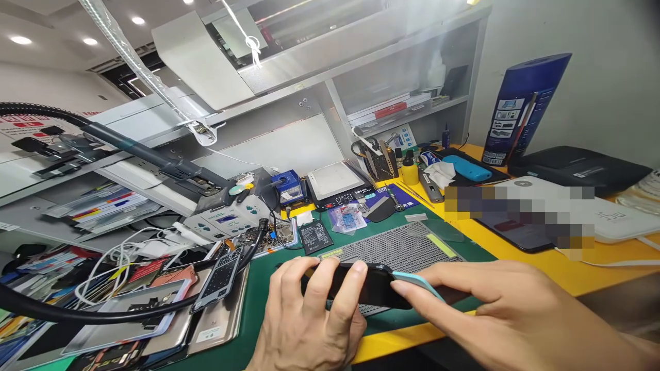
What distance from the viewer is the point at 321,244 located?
0.34 meters

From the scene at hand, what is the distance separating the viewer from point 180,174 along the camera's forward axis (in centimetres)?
36.5

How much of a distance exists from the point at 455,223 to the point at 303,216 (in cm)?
33.5

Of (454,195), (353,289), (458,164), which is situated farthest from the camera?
(458,164)

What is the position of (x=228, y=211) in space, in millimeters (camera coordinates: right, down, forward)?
(-235, 83, 393)

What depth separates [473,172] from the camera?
33.7cm

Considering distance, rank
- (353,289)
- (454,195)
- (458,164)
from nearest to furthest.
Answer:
(353,289) → (454,195) → (458,164)

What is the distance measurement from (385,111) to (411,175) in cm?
20.3

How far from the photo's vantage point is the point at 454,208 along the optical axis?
32.4cm

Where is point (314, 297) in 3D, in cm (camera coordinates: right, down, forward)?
(-1.1, 12.3, 13.7)

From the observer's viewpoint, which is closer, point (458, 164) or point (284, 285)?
point (284, 285)

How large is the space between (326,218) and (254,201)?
18.1 cm

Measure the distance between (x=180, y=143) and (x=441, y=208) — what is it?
2.423 ft

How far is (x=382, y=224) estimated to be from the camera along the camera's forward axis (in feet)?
1.13

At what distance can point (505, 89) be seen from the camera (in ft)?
0.91

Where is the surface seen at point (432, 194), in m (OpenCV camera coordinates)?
(0.222, 0.024, 0.347)

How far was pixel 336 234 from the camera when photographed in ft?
1.17

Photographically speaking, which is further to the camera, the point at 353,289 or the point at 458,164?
the point at 458,164

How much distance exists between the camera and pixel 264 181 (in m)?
0.51

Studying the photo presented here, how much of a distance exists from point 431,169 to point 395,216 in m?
0.18

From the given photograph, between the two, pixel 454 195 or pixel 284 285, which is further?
pixel 454 195

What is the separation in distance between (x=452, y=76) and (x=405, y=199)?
1.284 ft

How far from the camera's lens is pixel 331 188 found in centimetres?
43.1
